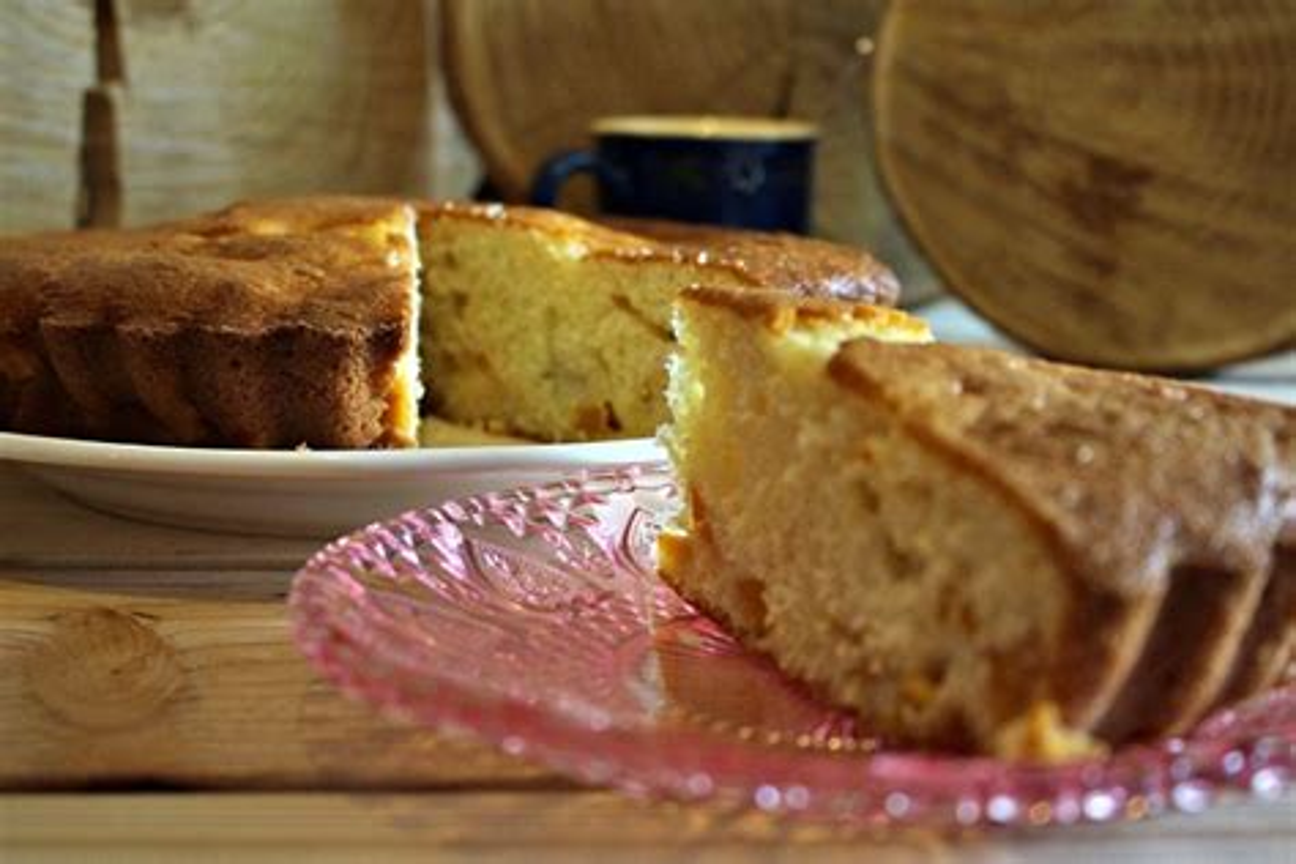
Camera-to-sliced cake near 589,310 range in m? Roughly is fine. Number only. 0.78
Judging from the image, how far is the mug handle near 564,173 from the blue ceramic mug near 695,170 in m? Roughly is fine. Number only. 0.05
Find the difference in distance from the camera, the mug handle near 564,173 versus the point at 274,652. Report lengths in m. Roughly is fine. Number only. 0.31
